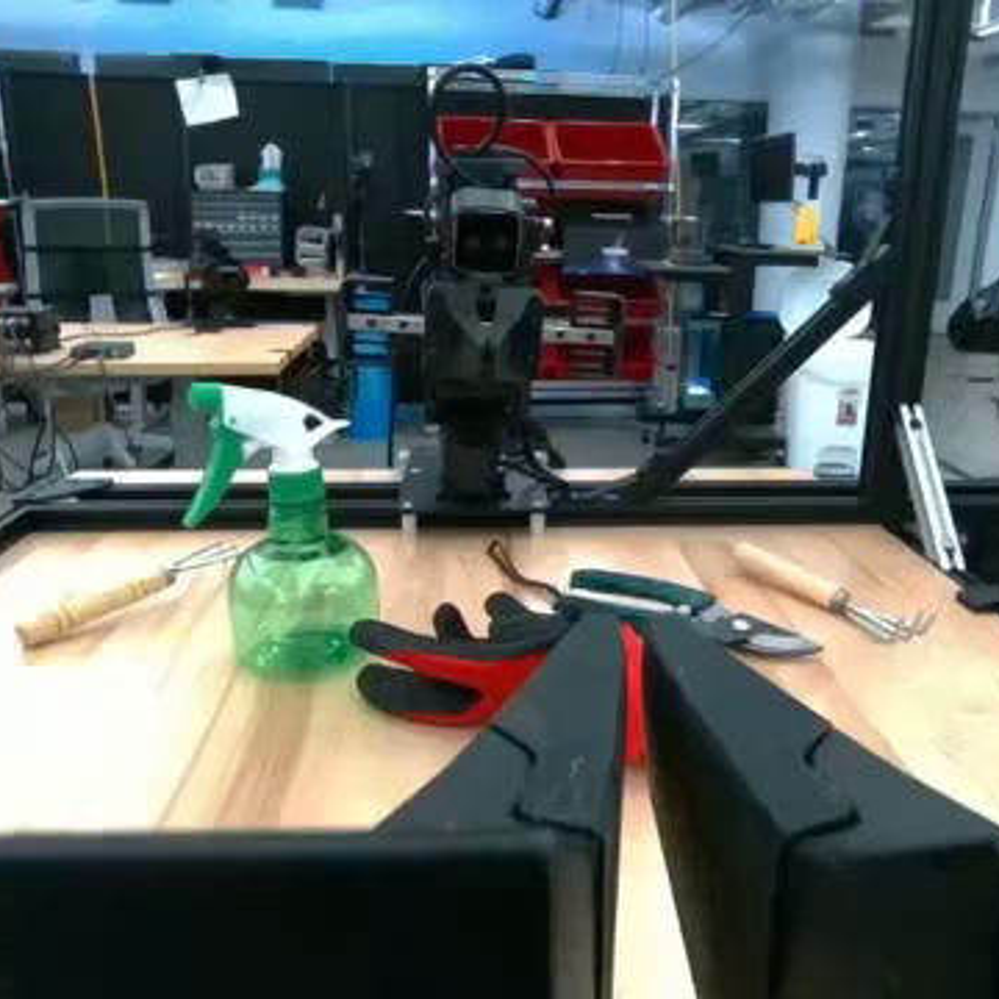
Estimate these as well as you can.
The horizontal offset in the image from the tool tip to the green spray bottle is fifteen centimetres to the left.
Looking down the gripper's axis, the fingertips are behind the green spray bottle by thirty-six centimetres.
